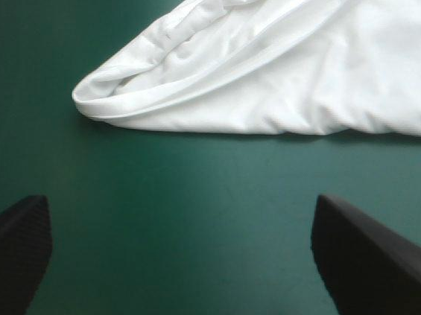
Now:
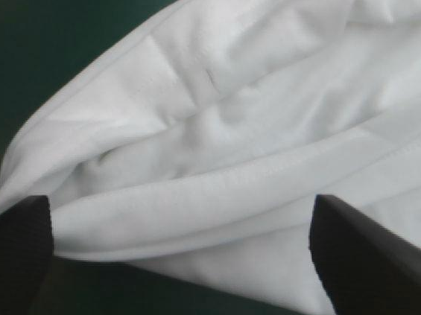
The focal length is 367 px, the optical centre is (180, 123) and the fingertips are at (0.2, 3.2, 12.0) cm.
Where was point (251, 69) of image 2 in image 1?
[186, 29]
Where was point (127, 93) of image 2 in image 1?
[133, 56]
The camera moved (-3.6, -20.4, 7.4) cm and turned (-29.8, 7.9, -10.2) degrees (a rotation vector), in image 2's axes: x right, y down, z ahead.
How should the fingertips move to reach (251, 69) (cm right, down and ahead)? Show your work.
In image 1: (186, 29)
Lens distortion: small
Without the rotation = (186, 29) rotated by (29.8, -7.9, 10.2) degrees = (171, -235)
Parallax in y = -235 - 69 = -304 px
Pixels from centre = -235 - 123 = -358 px
Depth = (focal length · move down - pixels from centre · move ahead) / parallax = (367 · (-20.4) - (-358) · 7.4) / (-304) = (-7486.8 - (-2649.2)) / (-304) = -4837.6 / (-304) = 15.9 cm
Right of the camera = (x - centre x) · depth / focal length = (251 - 180) · 15.9 / 367 = 3.1 cm
Down from the camera = (y - centre y) · depth / focal length = (69 - 123) · 15.9 / 367 = -2.3 cm
Offset = (right, down, depth) - fingertips = (3.1, -2.3, 15.9) - (0.2, 3.2, 12.0) = (2.9, -5.5, 3.9) cm
If I closed now, would that point be between the fingertips? no
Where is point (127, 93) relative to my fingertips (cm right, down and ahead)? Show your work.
In image 1: (133, 56)
Lens distortion: small
Without the rotation = (133, 56) rotated by (29.8, -7.9, 10.2) degrees = (95, -209)
Parallax in y = -209 - 93 = -302 px
Pixels from centre = -209 - 123 = -332 px
Depth = (focal length · move down - pixels from centre · move ahead) / parallax = (367 · (-20.4) - (-332) · 7.4) / (-302) = (-7486.8 - (-2456.8)) / (-302) = -5030 / (-302) = 16.7 cm
Right of the camera = (x - centre x) · depth / focal length = (127 - 180) · 16.7 / 367 = -2.4 cm
Down from the camera = (y - centre y) · depth / focal length = (93 - 123) · 16.7 / 367 = -1.4 cm
Offset = (right, down, depth) - fingertips = (-2.4, -1.4, 16.7) - (0.2, 3.2, 12.0) = (-2.6, -4.6, 4.7) cm
If I closed now, would that point be between the fingertips? no
